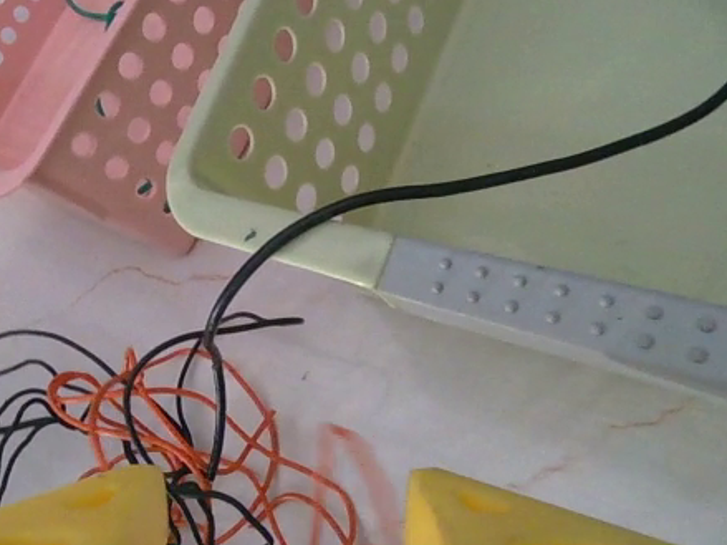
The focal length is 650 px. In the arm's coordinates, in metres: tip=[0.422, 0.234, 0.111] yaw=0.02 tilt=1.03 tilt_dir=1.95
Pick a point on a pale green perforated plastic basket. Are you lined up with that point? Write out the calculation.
Pale green perforated plastic basket: pixel (447, 24)
Spot straight below the gripper: (469, 541)
Error right in the image ≈ 0.016 m (measured in the arm's xy plane; from this camera angle, the point appears left of the landing spot)
Error up in the image ≈ 0.165 m
Image right, in the arm's axes = (cos(yaw), sin(yaw)) = (cos(0.02), sin(0.02)) = (1.000, 0.020)
Image up, in the arm's axes = (-sin(yaw), cos(yaw)) = (-0.020, 1.000)
Move = error right · image right + error up · image up = 0.016 · (1.000, 0.020) + 0.165 · (-0.020, 1.000) = (0.013, 0.165) m
Goal = tip + move = (0.422, 0.234) + (0.013, 0.165) = (0.435, 0.399) m
Distance to move = √(0.013² + 0.165²) = 0.166 m
Lined up (within 0.02 m)? 0.166 ≥ 0.02, so no
